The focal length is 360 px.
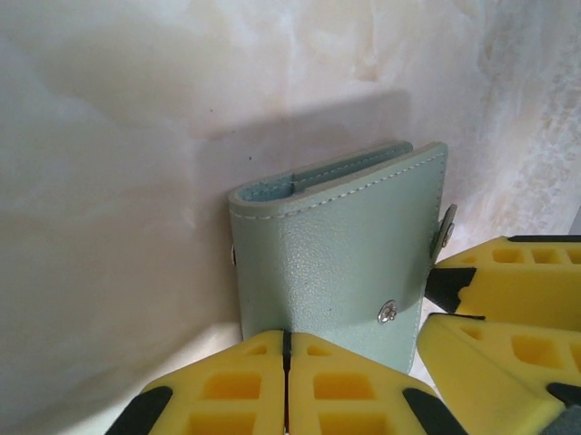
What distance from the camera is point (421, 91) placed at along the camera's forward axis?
5.09 inches

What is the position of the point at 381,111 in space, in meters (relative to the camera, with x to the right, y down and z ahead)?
(0.032, -0.036, 0.117)

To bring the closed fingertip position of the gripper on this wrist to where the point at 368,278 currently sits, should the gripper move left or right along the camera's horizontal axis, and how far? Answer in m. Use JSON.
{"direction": "right", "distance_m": 0.024}

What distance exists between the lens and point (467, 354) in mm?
98

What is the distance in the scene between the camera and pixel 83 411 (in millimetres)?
78

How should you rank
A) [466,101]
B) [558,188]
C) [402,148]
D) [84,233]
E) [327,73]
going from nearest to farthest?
[84,233] → [327,73] → [402,148] → [466,101] → [558,188]

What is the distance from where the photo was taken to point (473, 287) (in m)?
0.133

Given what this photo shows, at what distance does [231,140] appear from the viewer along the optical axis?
81 mm

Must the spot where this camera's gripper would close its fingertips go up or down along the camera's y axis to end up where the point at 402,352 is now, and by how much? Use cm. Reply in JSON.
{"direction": "down", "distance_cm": 1.8}

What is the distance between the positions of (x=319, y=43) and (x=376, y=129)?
38mm

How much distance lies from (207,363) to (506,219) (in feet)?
0.891

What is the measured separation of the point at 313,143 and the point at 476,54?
10.0 cm

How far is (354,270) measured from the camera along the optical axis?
99mm

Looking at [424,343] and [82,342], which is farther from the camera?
[424,343]

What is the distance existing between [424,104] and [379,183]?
0.194 feet

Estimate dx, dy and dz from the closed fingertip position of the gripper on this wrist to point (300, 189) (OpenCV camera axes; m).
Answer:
(0.003, -0.042, 0.002)

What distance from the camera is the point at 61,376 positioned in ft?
0.236

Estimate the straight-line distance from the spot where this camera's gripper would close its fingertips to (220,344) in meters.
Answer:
0.020

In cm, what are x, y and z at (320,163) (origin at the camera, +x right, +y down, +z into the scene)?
(1.0, -1.6, 10.3)

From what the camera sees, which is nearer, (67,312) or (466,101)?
(67,312)

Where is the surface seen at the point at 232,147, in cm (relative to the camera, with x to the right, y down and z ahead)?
(-1.2, -1.7, 8.2)

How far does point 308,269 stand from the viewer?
0.284 ft

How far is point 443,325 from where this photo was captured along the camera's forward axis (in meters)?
0.107

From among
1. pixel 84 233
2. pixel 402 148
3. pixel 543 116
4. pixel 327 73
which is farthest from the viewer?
pixel 543 116

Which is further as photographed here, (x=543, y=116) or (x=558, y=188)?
(x=558, y=188)

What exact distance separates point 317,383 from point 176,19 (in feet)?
0.242

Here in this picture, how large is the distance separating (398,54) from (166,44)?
0.254ft
